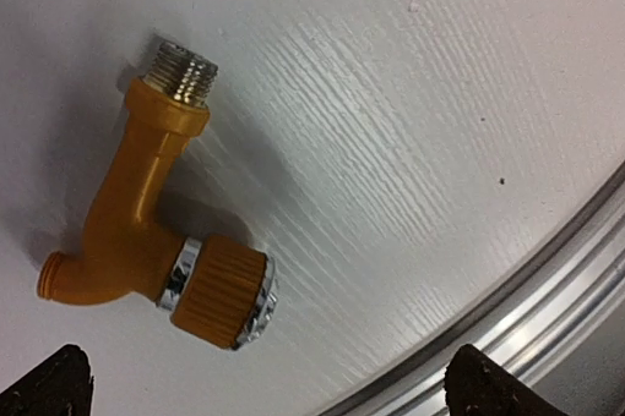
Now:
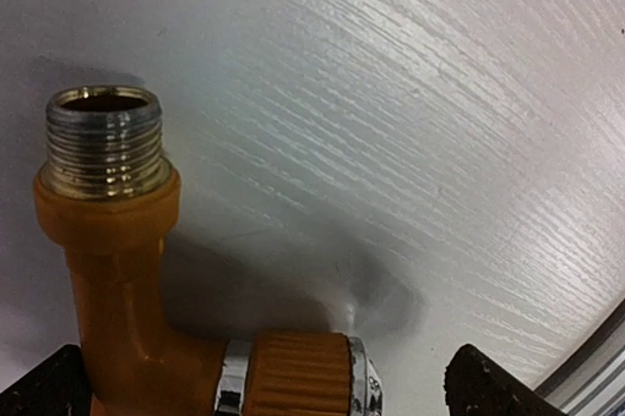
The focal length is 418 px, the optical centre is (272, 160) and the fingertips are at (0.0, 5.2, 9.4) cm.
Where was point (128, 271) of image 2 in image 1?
[165, 149]
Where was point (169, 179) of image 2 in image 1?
[206, 109]
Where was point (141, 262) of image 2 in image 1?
[173, 148]
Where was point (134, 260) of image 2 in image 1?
[172, 143]
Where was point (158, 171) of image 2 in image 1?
[203, 103]
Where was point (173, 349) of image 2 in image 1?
[155, 222]
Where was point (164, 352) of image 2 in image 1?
[149, 221]
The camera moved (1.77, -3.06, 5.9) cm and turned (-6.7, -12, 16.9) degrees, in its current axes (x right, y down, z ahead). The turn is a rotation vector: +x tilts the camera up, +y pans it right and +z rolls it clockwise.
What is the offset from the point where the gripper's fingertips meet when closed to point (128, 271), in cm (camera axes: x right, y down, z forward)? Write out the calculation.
Same point in image 1: (165, 149)
Lens distortion: small
Without the rotation = (165, 149) rotated by (6.7, 12, -16.9) degrees = (248, 120)
Disparity in y = 120 - 271 = -151 px
Pixels from centre = 120 - 160 = -40 px
Depth = (focal length * move down - pixels from centre * move ahead) / disparity = (418 * (-3.06) - (-40) * 5.9) / (-151) = (-1279.08 - (-236)) / (-151) = -1043.08 / (-151) = 6.9 cm
Right of the camera: about -2.5 cm
Down from the camera: about 2.0 cm
From the fingertips = (right, down, depth) - fingertips = (-2.5, 2.0, 6.9) - (0.0, 5.2, 9.4) = (-2.5, -3.2, -2.5) cm
Between the fingers? no
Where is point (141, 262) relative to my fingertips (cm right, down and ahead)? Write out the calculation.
Same point in image 1: (173, 148)
Lens distortion: small
Without the rotation = (173, 148) rotated by (6.7, 12, -16.9) degrees = (255, 116)
Disparity in y = 116 - 262 = -146 px
Pixels from centre = 116 - 160 = -44 px
Depth = (focal length * move down - pixels from centre * move ahead) / disparity = (418 * (-3.06) - (-44) * 5.9) / (-146) = (-1279.08 - (-259.6)) / (-146) = -1019.48 / (-146) = 7.0 cm
Right of the camera = (x - centre x) * depth / focal length = (141 - 272) * 7.0 / 418 = -2.2 cm
Down from the camera = (y - centre y) * depth / focal length = (262 - 160) * 7.0 / 418 = 1.7 cm
From the fingertips = (right, down, depth) - fingertips = (-2.2, 1.7, 7.0) - (0.0, 5.2, 9.4) = (-2.2, -3.5, -2.4) cm
Between the fingers? no
